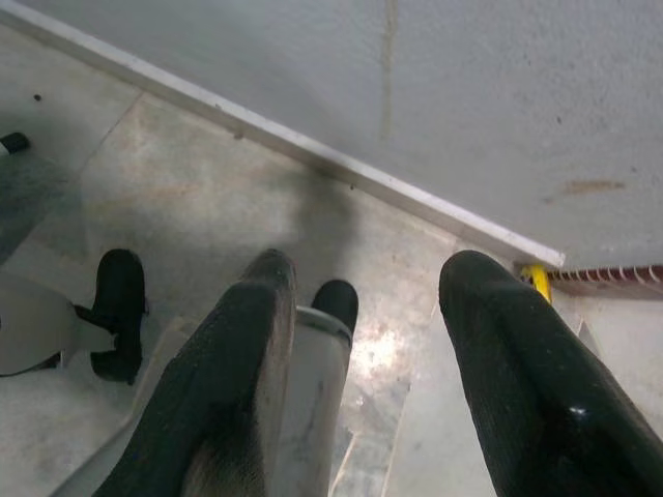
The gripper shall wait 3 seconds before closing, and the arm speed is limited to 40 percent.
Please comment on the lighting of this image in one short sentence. The scene is rather dim, with a bright reflection on the floor.
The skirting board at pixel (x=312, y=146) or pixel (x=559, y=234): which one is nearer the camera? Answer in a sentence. The closer one is pixel (x=559, y=234).
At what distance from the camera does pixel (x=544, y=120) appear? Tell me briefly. Roughly 26.4 centimetres from the viewpoint.
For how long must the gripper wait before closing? 3 seconds
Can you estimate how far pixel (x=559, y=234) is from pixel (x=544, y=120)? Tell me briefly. Looks like 21.5 centimetres.
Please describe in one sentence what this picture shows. The picture shows a downward view of two dark gripper fingers above a pale, stone-like floor beside a light grey wall, with a black-wheeled object at the left and a small yellow item at the right.
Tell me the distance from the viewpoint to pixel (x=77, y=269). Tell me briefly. 64.4 centimetres or so.
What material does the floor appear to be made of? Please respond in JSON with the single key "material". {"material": "marble or similar polished stone"}
